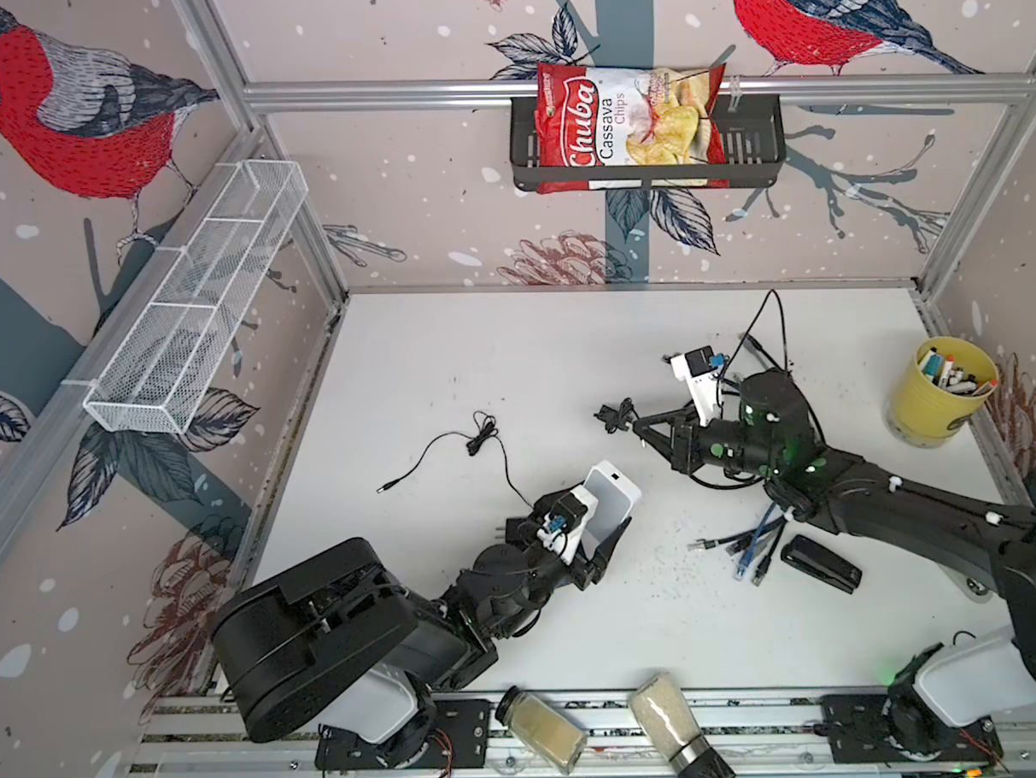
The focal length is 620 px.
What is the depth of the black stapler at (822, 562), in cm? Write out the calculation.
Opposite edges: (785, 544), (860, 581)
Real size ≈ 10.8 cm
Size in pixels = √((860 - 785)² + (581 - 544)²) = 84 px
Depth = focal length × real size / size in pixels = 620 × 10.8 / 84 = 79.7 cm
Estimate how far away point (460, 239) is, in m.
1.211
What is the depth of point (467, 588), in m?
0.629
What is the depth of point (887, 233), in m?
1.213
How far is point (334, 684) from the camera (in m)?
0.456
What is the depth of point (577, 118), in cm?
91.2
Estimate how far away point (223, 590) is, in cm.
90.8
